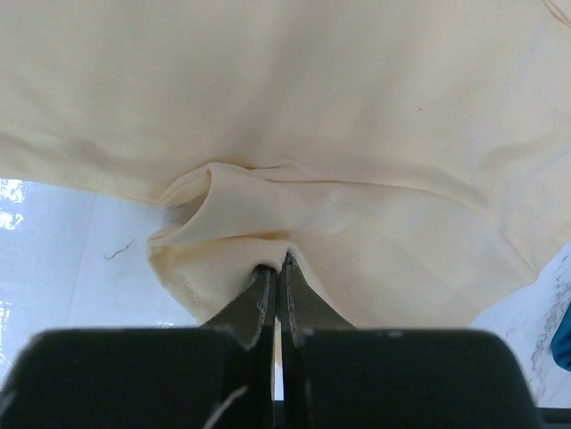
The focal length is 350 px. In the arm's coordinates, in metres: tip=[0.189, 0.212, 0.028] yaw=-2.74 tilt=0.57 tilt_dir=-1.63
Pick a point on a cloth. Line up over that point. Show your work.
Cloth: pixel (384, 142)
Spot straight below the gripper: (267, 244)
Gap right in the image ≈ 0.057 m
Gap up in the image ≈ 0.045 m
Image right, in the arm's axes = (cos(yaw), sin(yaw)) = (cos(-2.74), sin(-2.74)) = (-0.920, -0.391)
Image up, in the arm's axes = (-sin(yaw), cos(yaw)) = (0.391, -0.920)
Move = gap right × image right + gap up × image up = 0.057 × (-0.920, -0.391) + 0.045 × (0.391, -0.920) = (-0.035, -0.064) m
Target = tip + move = (0.189, 0.212) + (-0.035, -0.064) = (0.154, 0.148) m
Distance to move = √((-0.035)² + (-0.064)²) = 0.073 m
Lined up before moving (within 0.02 m)? 0.073 ≥ 0.02, so no
